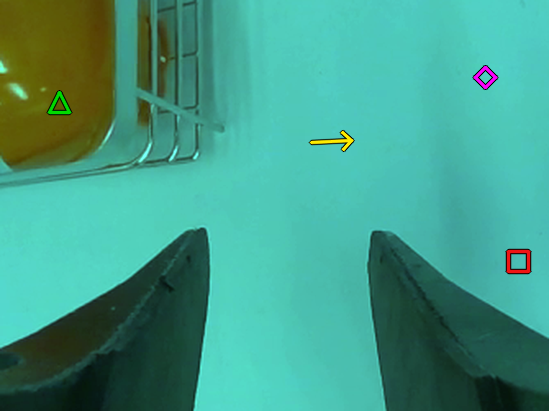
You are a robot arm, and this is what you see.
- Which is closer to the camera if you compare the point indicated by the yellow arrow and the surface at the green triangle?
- The surface at the green triangle.
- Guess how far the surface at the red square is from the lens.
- Approx. 28.0 cm.
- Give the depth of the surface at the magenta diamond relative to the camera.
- Approx. 28.9 cm.
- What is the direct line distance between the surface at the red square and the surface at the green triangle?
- Approx. 20.3 cm.
